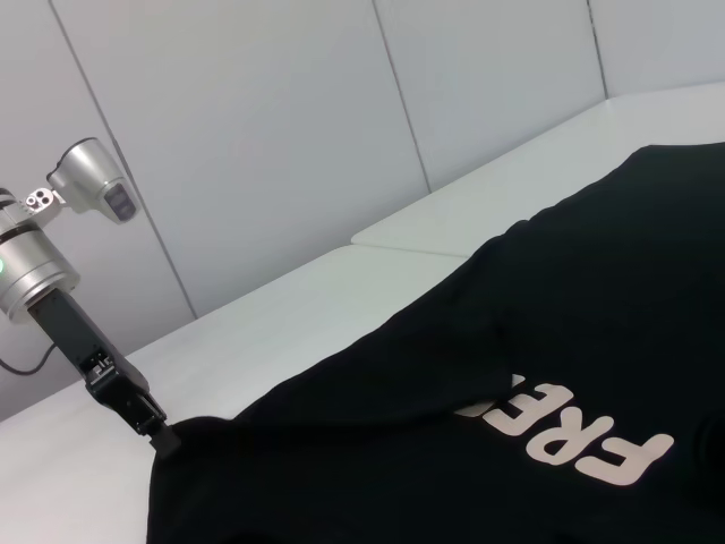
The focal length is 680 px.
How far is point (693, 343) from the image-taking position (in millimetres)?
443

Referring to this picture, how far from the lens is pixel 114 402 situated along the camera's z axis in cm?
48.9

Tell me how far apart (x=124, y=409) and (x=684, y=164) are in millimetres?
629

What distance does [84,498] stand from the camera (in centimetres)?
53.3

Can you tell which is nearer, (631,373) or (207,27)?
(631,373)

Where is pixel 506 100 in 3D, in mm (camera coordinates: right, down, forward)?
(224, -282, 1123)

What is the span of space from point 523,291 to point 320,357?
0.191 m

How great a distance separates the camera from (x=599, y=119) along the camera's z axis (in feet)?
3.651

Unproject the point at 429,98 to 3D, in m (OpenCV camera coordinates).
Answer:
(0.092, -0.267, 1.048)

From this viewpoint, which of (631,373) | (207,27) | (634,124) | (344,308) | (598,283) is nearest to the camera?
(631,373)

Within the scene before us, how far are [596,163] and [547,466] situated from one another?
605 mm

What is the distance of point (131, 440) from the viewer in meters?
0.601

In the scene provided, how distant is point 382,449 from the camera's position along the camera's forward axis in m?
0.441

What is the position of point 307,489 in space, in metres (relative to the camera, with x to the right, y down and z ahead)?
(-0.038, 0.134, 0.427)

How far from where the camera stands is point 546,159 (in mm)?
998

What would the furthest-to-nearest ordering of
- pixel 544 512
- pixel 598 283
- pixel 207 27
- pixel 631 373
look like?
pixel 207 27, pixel 598 283, pixel 631 373, pixel 544 512

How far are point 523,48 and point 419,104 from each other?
0.225 metres

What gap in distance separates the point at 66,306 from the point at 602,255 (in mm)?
449

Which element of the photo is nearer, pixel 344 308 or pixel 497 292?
pixel 497 292

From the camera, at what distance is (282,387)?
1.836 ft

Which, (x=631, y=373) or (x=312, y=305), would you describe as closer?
(x=631, y=373)

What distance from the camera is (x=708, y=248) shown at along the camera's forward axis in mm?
562

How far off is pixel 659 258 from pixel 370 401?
273mm
